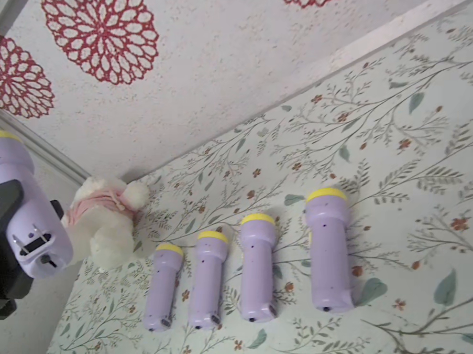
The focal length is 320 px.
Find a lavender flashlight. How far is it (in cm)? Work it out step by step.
Pixel: (327, 203)
Edge pixels: (326, 188), (332, 312)
Size in the image = √((332 − 326)² + (312 − 188)²) = 124 px
True size ≈ 12.3 cm
Distance = focal length × true size / size in the image = 320 × 12.3 / 124 = 31.7 cm
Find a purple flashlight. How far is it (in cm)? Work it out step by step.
Pixel: (257, 227)
Edge pixels: (258, 213), (258, 321)
Size in the image = 321 − 213 = 108 px
True size ≈ 12.3 cm
Distance = focal length × true size / size in the image = 320 × 12.3 / 108 = 36.4 cm
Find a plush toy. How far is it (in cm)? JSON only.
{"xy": [101, 215], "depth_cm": 63.9}
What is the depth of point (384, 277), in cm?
31.1
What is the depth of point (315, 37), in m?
0.532
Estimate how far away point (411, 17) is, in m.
0.472
